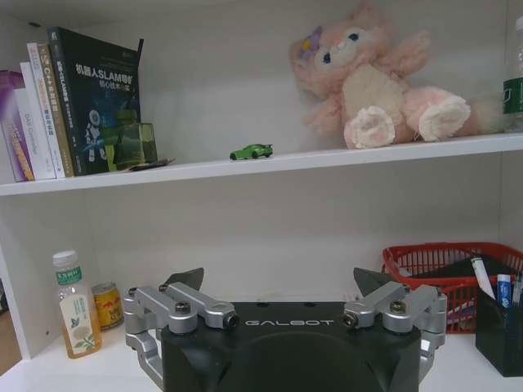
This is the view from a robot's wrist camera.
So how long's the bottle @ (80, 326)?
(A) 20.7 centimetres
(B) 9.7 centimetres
(A)

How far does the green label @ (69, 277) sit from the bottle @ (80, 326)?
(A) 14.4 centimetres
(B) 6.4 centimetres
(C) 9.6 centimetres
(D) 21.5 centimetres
(C)

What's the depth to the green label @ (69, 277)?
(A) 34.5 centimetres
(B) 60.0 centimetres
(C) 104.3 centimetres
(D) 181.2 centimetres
(B)

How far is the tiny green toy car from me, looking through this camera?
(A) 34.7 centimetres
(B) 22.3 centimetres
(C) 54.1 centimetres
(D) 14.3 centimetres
(C)

